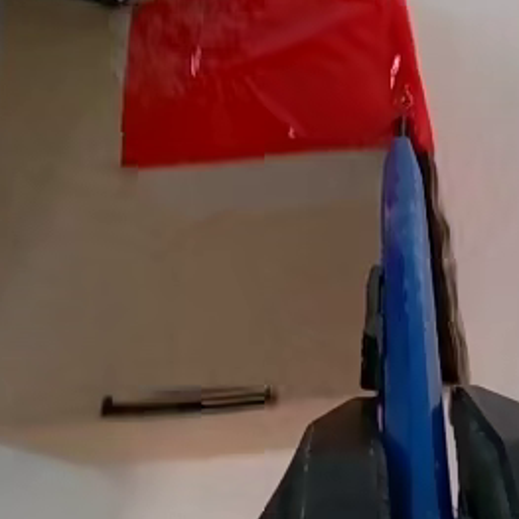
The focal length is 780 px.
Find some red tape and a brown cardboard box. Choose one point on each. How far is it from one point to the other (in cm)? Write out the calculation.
Red tape: pixel (283, 58), depth ≈ 15.5 cm
Brown cardboard box: pixel (190, 283), depth ≈ 14.3 cm
Offset in the image plane ≈ 4.8 cm
Depth offset = 15.5 - 14.3 = 1.2 cm
Total distance = √(offset in the image plane² + depth offset²) = √(4.8² + 1.2²) = 4.9 cm
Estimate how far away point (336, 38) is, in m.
0.155
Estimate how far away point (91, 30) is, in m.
0.160
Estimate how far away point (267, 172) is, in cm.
14.8
